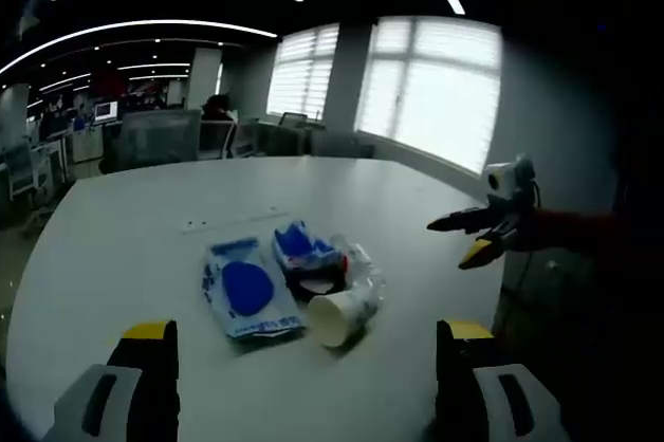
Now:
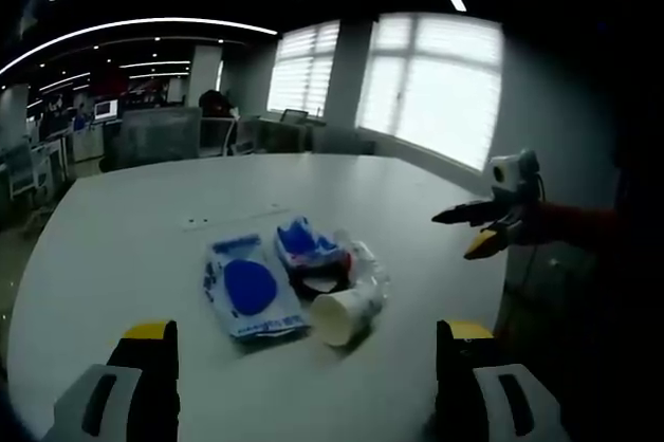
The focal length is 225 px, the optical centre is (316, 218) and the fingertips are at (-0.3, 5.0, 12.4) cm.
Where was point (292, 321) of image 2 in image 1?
[288, 322]
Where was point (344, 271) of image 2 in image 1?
[340, 273]
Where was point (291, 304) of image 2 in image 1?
[287, 305]
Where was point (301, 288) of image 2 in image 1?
[298, 289]
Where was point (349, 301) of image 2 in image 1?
[345, 303]
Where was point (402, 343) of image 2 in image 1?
[398, 344]
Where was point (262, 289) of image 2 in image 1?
[259, 290]
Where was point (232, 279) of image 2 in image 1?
[229, 281]
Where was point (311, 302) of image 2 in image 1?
[307, 304]
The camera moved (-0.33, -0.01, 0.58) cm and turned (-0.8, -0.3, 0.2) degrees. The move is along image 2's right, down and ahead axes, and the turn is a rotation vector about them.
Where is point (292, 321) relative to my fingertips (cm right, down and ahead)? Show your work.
Same point in image 1: (288, 322)
Lens distortion: small
Without the rotation = (288, 322) rotated by (0.8, 0.3, -0.2) degrees = (290, 318)
Disparity in y = 318 − 321 = -3 px, too small to triangulate
Depth by eye ≈ 27.8 cm
Right of the camera ≈ -3.2 cm
Down from the camera ≈ 13.8 cm
From the fingertips = (right, down, depth) − fingertips = (-3.2, 13.8, 27.8) − (-0.3, 5.0, 12.4) = (-2.9, 8.8, 15.4) cm
Would the fingertips close on that exact spot? no
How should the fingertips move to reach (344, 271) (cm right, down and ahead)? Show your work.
Same point in image 1: (340, 273)
Lens distortion: small
Without the rotation = (340, 273) rotated by (0.8, 0.3, -0.2) degrees = (341, 270)
Disparity in x = 341 − 344 = -3 px, too small to triangulate
Depth by eye ≈ 38.1 cm
Right of the camera ≈ 4.8 cm
Down from the camera ≈ 9.2 cm
From the fingertips = (right, down, depth) − fingertips = (4.8, 9.2, 38.1) − (-0.3, 5.0, 12.4) = (5.1, 4.2, 25.7) cm
Would the fingertips close on that exact spot? no
